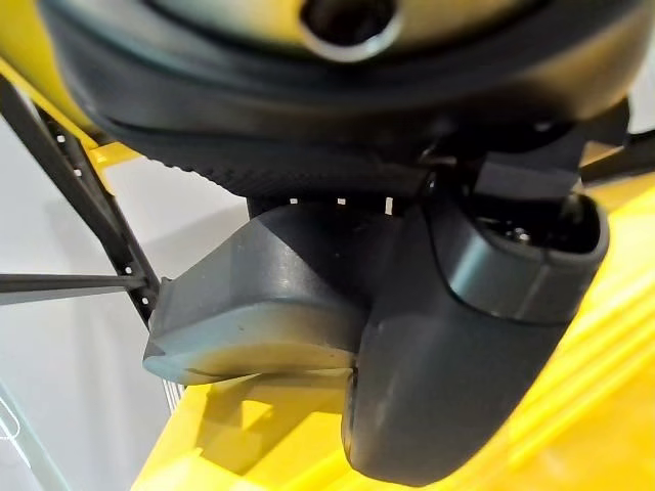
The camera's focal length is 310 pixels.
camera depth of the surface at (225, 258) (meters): 0.096
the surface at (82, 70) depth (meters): 0.046
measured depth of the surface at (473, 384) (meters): 0.060
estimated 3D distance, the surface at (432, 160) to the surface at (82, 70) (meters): 0.057
